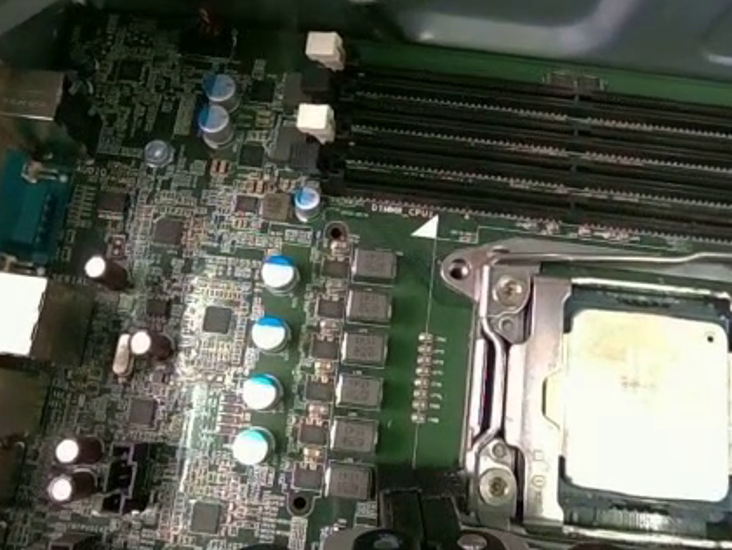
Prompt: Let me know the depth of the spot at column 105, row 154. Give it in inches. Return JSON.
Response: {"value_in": 7.2}

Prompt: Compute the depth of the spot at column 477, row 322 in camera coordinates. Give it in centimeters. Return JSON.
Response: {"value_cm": 17.0}

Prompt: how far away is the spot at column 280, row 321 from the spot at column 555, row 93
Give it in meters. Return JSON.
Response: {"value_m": 0.096}

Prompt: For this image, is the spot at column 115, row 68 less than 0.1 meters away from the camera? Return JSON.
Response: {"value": false}

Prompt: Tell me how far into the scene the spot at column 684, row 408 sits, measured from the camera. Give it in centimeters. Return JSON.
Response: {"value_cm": 16.3}

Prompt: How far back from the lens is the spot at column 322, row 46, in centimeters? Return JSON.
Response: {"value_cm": 16.9}

